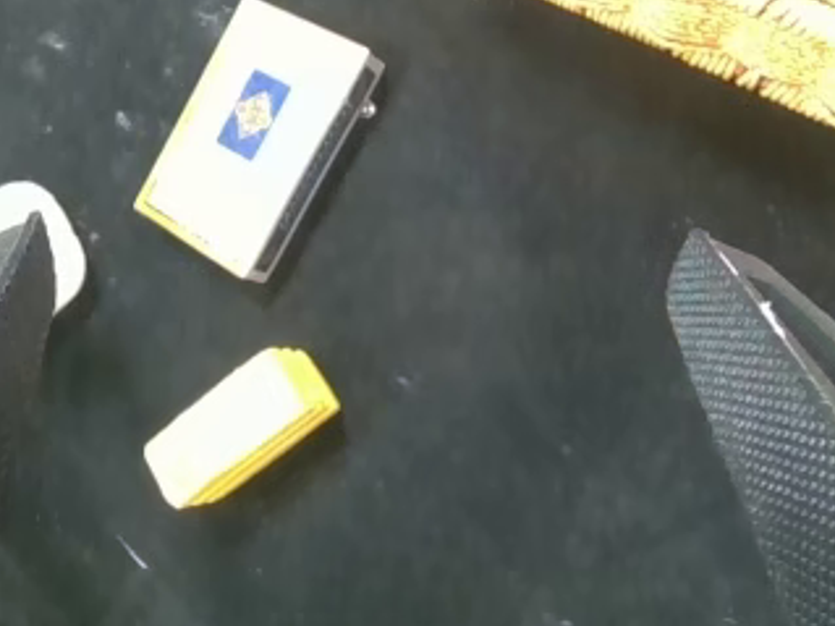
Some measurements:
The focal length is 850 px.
The yellow block width?

~3.4cm

How big is the yellow block along its longest side?

~7.2cm

